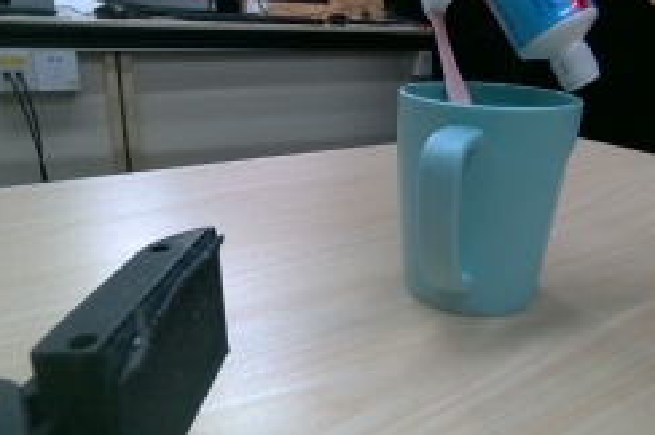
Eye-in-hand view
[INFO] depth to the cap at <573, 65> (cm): 25.1
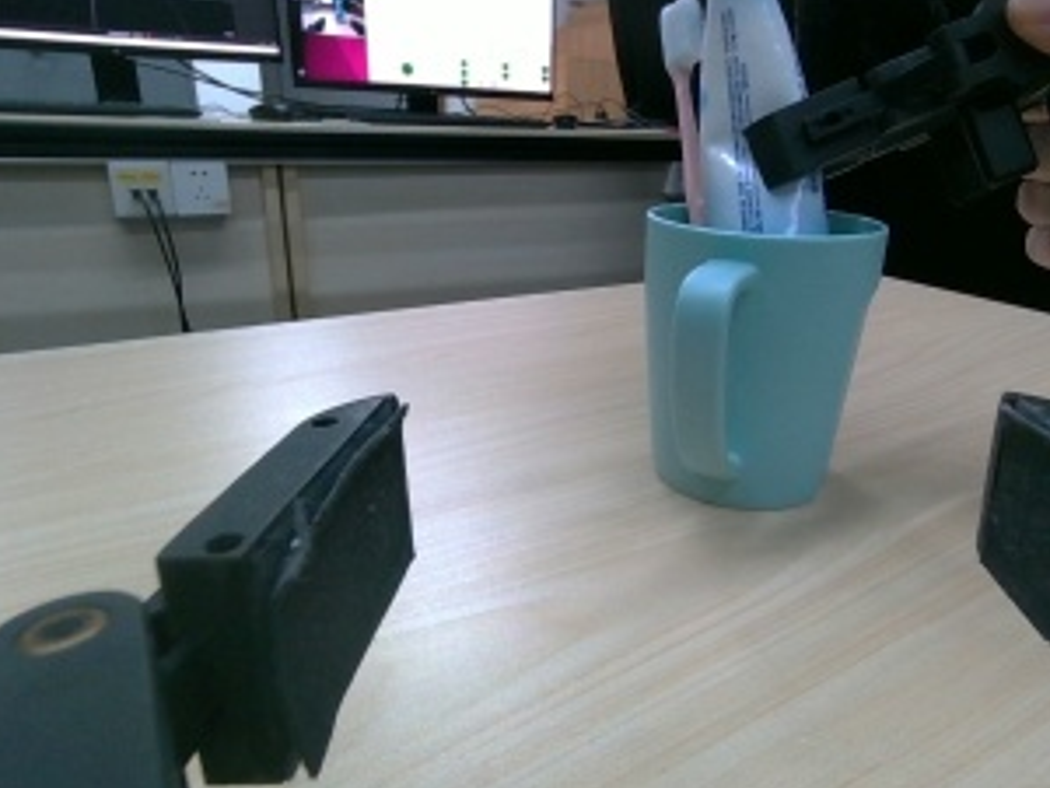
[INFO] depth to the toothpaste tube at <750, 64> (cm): 26.0
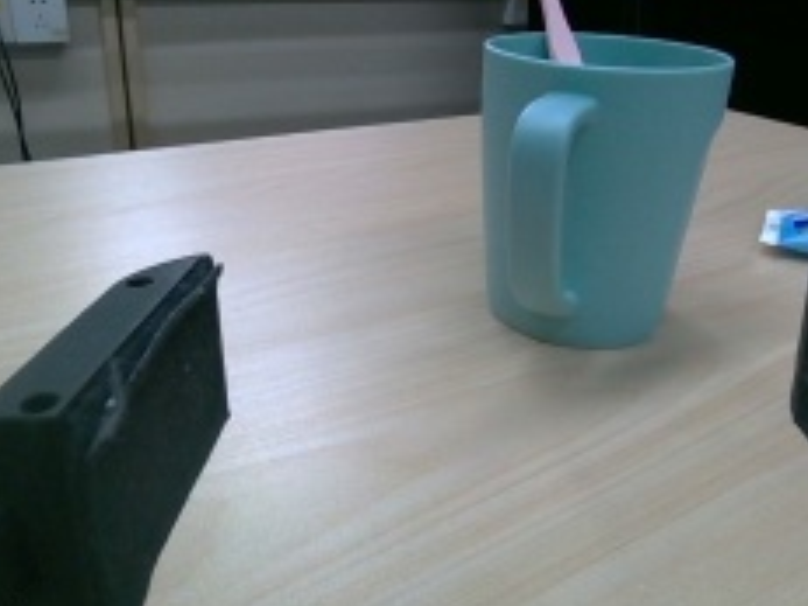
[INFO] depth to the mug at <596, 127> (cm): 23.4
